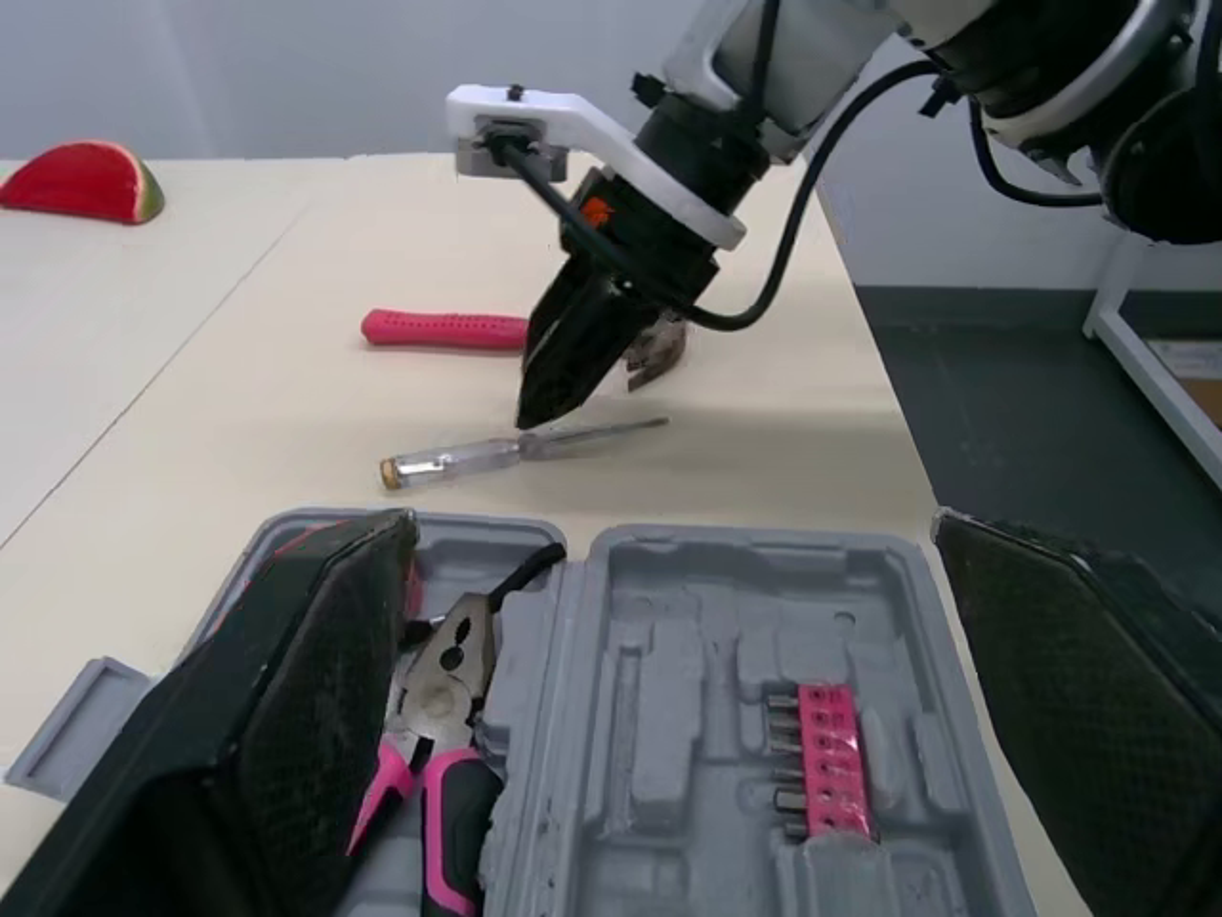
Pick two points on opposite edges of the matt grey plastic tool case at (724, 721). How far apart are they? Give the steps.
Real size: about 14.0 cm
Endpoints: (484, 721), (974, 721)
Size in the image = 974 - 484 = 490 px
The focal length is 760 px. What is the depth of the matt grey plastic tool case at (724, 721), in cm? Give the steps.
Depth = focal length * real size / size in the image = 760 * 14.0 / 490 = 21.7 cm
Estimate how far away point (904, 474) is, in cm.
32.5
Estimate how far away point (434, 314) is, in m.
0.414
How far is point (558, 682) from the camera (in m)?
0.226
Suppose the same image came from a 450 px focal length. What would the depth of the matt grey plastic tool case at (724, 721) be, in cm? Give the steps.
Depth = focal length * real size / size in the image = 450 * 14.0 / 490 = 12.9 cm
